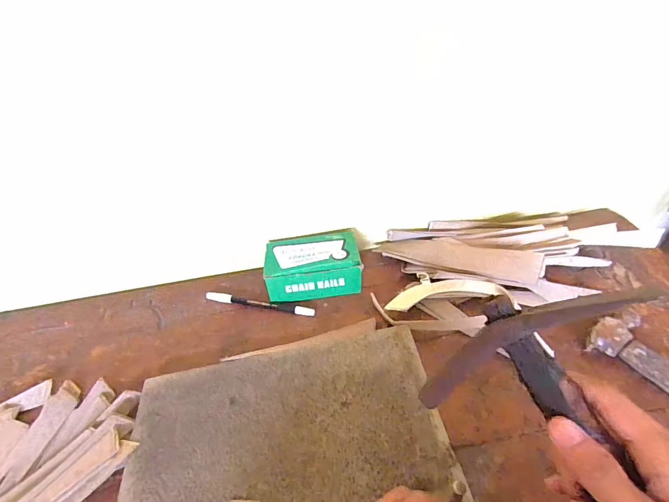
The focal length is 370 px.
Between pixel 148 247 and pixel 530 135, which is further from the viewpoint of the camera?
pixel 148 247

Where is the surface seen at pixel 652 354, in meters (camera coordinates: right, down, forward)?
(0.318, 0.103, 0.374)

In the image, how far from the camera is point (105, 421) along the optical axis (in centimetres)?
37.0

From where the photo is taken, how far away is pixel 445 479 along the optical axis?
31.3 cm

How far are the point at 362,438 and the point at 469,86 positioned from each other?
0.600m

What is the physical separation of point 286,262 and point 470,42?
48.5 cm

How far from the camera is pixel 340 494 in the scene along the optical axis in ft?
1.030

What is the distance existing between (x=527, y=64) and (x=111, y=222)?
126.8cm

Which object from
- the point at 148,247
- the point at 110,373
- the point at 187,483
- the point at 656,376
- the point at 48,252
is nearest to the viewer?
the point at 187,483

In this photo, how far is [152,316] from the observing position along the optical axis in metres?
0.496

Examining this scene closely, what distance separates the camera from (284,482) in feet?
1.061

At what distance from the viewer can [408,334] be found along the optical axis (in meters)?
0.421

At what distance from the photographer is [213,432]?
0.360 m

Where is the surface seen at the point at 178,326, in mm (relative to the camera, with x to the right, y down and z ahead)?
(-200, 97, 478)

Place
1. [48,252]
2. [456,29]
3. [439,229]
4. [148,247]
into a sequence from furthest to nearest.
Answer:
[148,247]
[48,252]
[456,29]
[439,229]

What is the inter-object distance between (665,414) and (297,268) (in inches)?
15.64

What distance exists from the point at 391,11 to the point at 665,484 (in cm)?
71.1

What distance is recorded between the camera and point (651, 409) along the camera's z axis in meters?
0.358

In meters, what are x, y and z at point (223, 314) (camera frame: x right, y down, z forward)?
(-0.142, 0.082, 0.478)

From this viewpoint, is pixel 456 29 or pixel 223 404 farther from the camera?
pixel 456 29

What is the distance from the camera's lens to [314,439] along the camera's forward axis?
34.8 centimetres

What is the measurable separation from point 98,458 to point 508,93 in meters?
0.763

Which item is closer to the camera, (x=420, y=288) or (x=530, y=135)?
(x=420, y=288)
